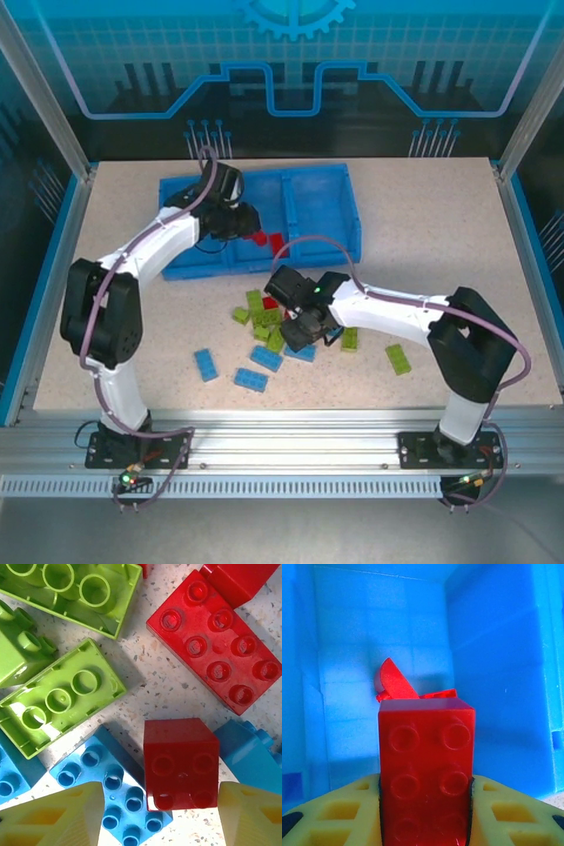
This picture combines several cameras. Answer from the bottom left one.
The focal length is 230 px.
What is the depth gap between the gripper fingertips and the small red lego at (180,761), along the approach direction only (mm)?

About 7 millimetres, forward only.

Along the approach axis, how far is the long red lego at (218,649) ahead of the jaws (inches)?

Around 1.5 inches forward.

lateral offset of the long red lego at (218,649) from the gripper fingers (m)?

From here, 0.027 metres to the right.

